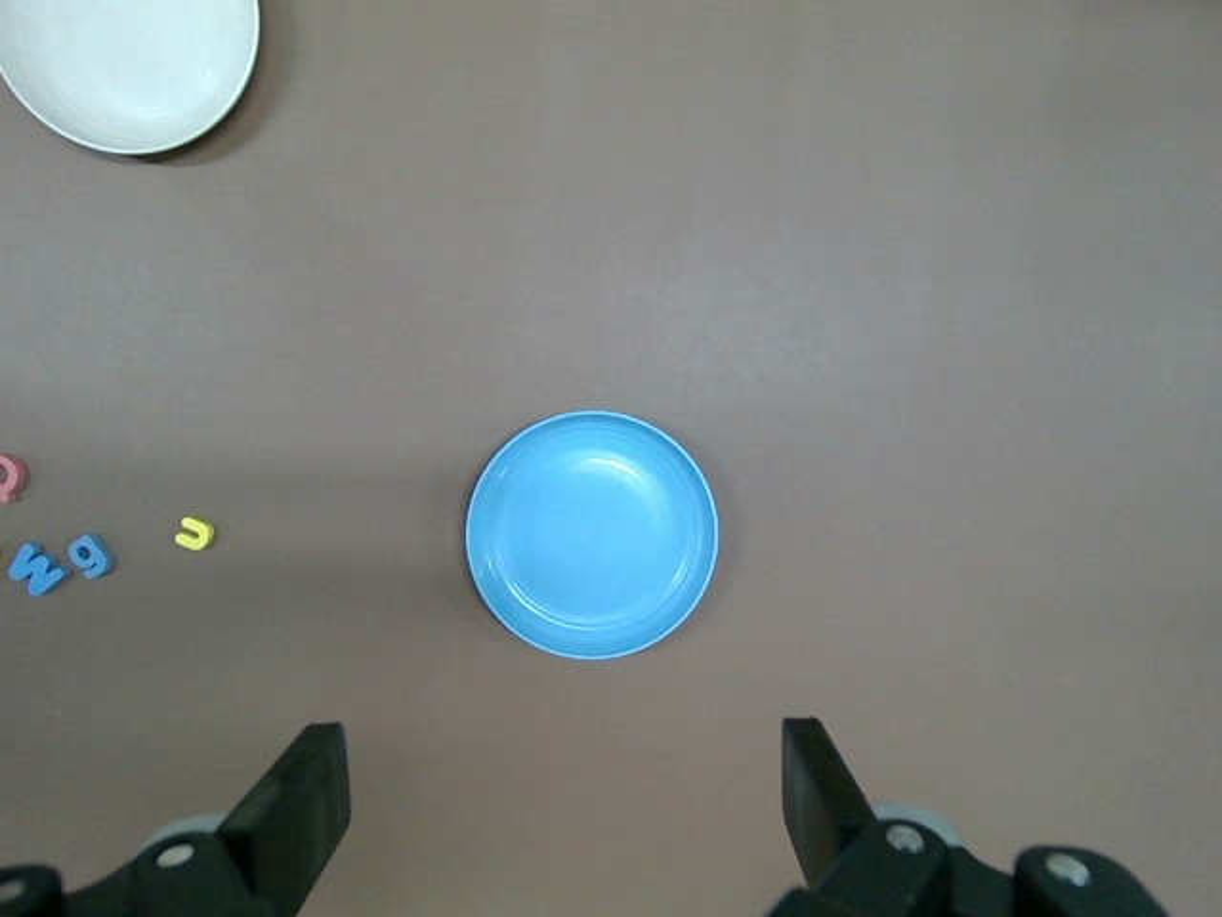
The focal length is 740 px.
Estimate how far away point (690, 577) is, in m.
0.592
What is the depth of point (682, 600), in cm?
59.0
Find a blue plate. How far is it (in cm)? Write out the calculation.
Pixel: (592, 520)
Opposite edges: (466, 534), (716, 534)
Size in the image = 716 − 466 = 250 px
True size ≈ 19.6 cm
Depth = focal length × true size ÷ size in the image = 740 × 19.6 ÷ 250 = 58.0 cm
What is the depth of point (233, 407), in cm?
58.7
